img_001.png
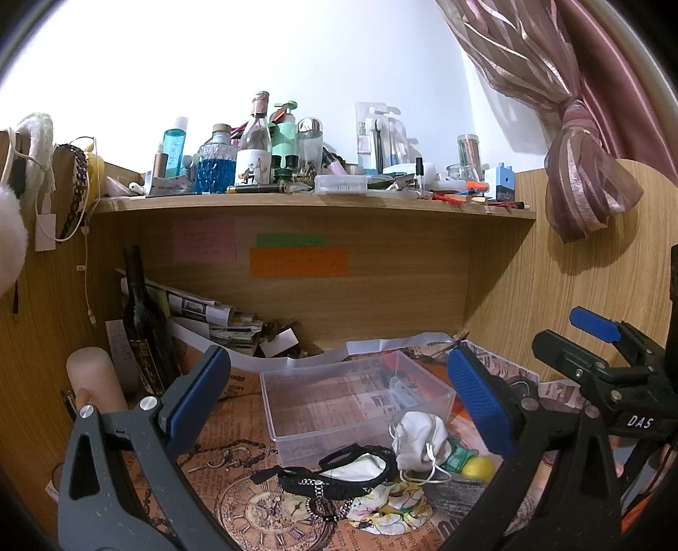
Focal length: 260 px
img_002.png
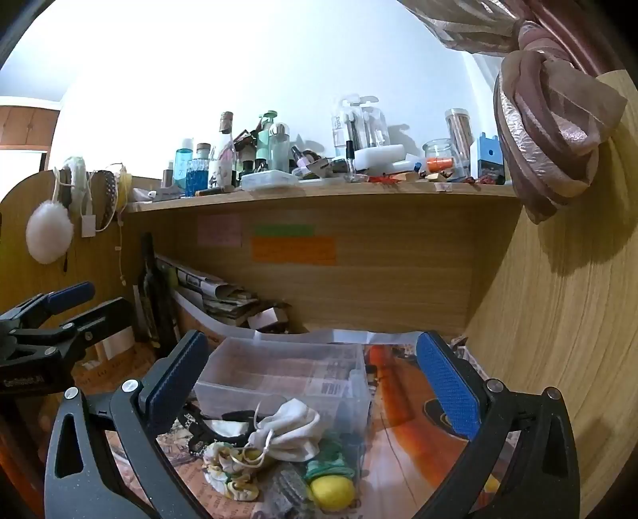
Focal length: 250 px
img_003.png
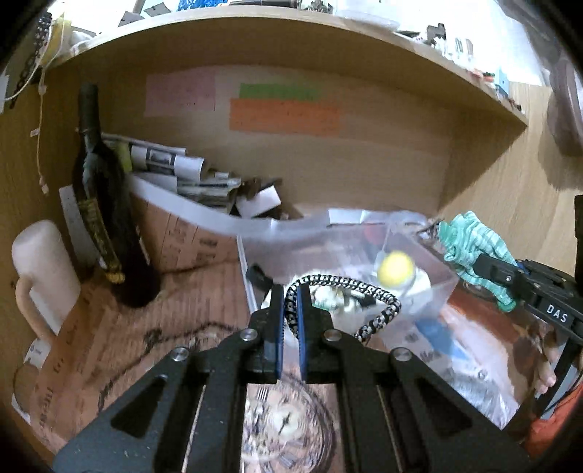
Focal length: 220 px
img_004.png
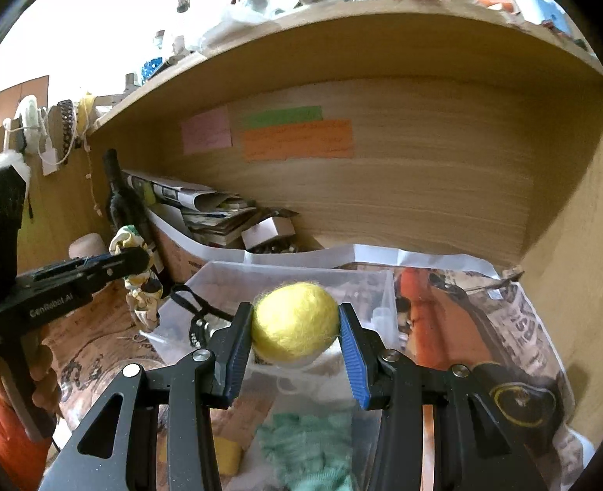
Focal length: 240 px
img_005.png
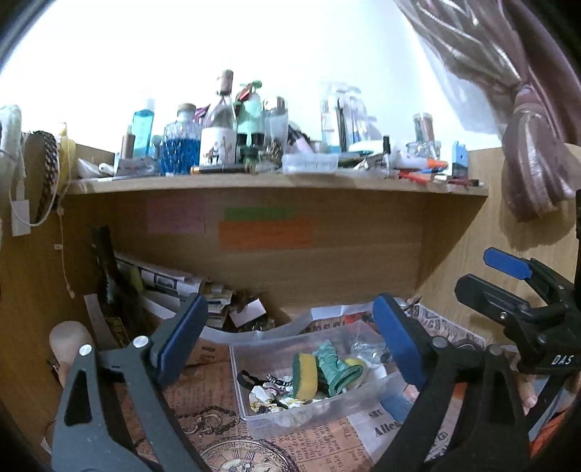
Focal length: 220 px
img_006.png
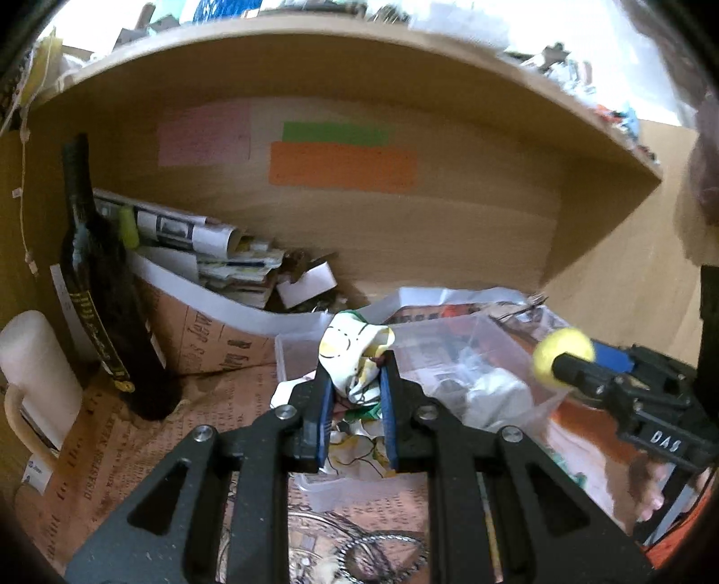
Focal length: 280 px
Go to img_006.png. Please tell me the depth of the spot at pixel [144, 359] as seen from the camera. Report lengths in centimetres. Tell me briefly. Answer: Somewhere near 20.3 cm.
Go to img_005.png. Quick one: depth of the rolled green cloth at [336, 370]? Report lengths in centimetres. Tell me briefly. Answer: Looks like 25.9 cm.
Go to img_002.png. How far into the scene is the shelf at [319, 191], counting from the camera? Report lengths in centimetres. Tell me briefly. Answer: Estimated at 31.6 cm.
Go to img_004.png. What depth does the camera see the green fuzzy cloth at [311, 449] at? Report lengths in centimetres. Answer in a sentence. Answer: The camera is 12.8 cm from the green fuzzy cloth at [311, 449].
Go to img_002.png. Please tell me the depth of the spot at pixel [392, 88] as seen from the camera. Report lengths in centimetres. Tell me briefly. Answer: Roughly 46.0 cm from the viewpoint.
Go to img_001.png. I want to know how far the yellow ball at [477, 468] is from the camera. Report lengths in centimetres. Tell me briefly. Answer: 20.5 cm.
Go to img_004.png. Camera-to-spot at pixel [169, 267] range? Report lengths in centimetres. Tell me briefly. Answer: Somewhere near 40.7 cm.
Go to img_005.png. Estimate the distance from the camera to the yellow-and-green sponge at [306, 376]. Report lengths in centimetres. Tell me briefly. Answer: Estimated at 24.7 cm.
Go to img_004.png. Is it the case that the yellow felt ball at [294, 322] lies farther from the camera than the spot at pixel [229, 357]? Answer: Yes.
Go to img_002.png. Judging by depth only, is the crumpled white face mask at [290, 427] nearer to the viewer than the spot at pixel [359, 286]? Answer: Yes.
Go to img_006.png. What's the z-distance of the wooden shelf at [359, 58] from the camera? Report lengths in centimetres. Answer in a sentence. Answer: The wooden shelf at [359, 58] sits about 15.4 cm away.
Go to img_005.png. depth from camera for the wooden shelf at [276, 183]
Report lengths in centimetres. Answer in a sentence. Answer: The camera is 25.4 cm from the wooden shelf at [276, 183].
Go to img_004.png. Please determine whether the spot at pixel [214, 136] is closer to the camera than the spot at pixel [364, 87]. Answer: No.
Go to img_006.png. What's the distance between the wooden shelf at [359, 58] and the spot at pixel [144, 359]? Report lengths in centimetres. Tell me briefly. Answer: Close to 32.5 cm.
